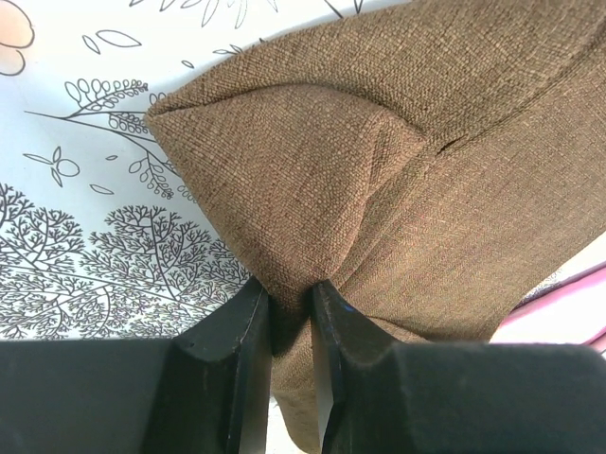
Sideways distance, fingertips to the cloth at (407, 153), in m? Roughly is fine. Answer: Right by 0.04 m.
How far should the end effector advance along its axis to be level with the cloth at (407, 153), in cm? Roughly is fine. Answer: 2 cm.
